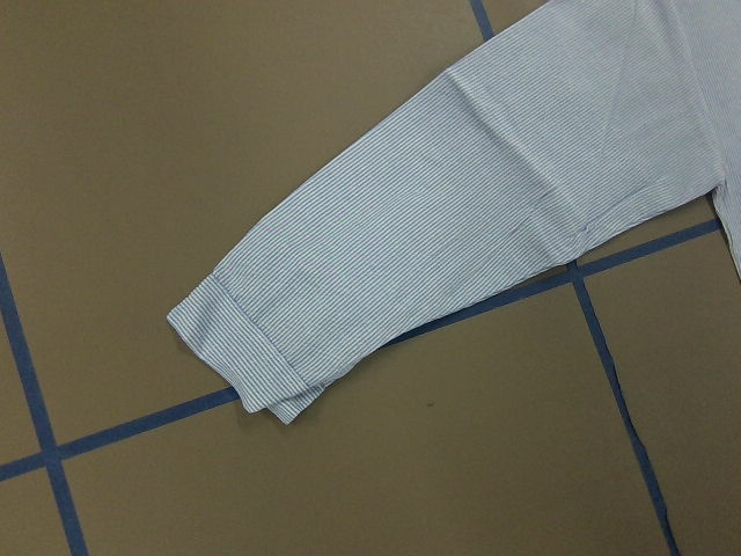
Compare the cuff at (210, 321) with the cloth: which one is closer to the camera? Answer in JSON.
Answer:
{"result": "cuff"}
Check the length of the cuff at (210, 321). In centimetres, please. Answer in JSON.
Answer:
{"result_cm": 9.8}
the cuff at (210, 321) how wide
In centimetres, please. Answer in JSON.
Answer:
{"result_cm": 4.1}
